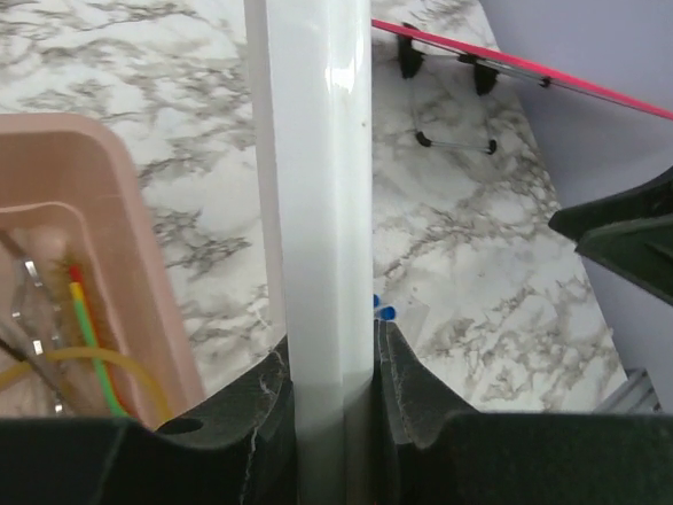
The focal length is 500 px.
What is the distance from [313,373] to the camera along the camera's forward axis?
9.5 cm

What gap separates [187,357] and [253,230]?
21.8 centimetres

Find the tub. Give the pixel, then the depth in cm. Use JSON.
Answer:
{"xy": [127, 170], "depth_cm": 30.8}

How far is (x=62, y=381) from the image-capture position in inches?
14.06

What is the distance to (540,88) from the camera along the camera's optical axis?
32.32 inches

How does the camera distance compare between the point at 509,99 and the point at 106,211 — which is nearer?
the point at 106,211

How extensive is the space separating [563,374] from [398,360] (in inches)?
27.05

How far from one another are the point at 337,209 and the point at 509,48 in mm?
888

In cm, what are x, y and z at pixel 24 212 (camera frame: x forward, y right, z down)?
(37.4, -22.5, -2.8)

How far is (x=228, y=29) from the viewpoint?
1.814 ft

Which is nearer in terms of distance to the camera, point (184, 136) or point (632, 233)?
point (632, 233)

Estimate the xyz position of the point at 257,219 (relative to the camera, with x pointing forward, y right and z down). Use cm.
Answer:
(50.7, -7.8, -3.2)

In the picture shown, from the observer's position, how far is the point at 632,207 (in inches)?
12.70

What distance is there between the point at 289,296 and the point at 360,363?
0.020m

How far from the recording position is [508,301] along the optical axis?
67.4cm

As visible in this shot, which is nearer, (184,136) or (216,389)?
(216,389)

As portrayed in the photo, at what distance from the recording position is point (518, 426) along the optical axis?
0.033 metres

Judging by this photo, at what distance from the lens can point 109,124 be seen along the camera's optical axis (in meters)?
0.457
